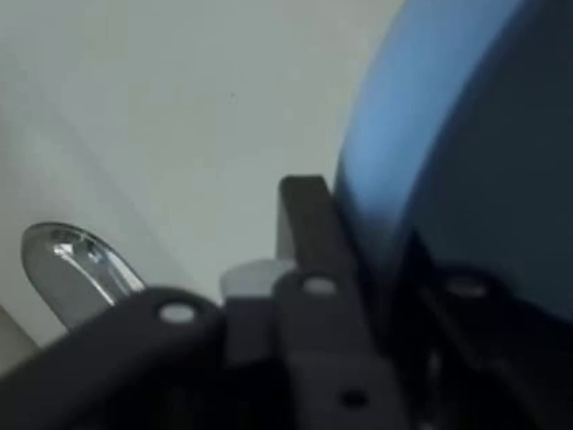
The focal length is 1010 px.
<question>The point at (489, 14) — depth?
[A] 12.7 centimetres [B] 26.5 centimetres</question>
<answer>A</answer>
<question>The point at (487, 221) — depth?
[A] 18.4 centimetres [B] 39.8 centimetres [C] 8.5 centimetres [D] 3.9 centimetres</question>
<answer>A</answer>
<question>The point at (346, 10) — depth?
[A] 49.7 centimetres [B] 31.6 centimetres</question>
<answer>A</answer>
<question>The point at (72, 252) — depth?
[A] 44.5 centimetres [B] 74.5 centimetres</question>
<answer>A</answer>
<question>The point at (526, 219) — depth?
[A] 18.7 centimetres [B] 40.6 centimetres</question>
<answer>A</answer>
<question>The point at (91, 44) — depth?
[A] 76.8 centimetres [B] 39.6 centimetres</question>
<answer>B</answer>
